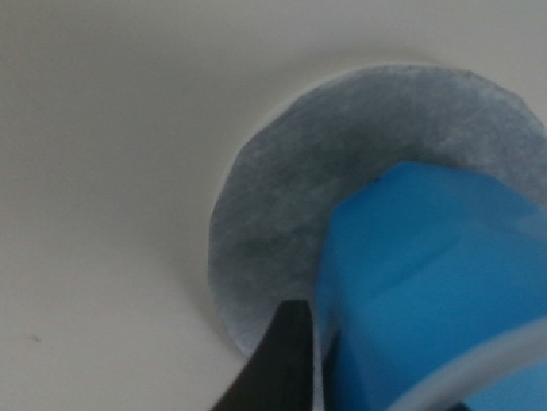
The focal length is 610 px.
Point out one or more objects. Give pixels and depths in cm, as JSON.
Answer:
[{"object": "mottled grey cup mat", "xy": [285, 191], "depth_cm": 13.5}]

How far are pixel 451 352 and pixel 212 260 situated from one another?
0.183 feet

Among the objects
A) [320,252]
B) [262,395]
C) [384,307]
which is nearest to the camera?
[262,395]

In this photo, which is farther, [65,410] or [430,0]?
[65,410]

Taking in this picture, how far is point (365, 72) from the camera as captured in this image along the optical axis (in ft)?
0.42

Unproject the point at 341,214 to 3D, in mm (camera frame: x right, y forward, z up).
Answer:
(15, 135, -2)

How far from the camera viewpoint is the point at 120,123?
13.1 cm

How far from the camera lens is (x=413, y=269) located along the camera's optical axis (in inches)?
4.86

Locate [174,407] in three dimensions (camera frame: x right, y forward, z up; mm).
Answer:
(-24, 151, -49)

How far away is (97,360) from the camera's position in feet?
0.48

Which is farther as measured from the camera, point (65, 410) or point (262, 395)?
point (65, 410)

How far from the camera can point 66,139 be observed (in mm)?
131

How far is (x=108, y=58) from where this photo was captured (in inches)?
5.00

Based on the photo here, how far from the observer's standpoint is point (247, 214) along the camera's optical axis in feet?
0.45

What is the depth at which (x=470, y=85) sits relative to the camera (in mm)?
130

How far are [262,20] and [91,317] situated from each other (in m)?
0.08

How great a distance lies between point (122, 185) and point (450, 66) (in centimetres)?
7.6

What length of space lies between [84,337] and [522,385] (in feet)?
0.34
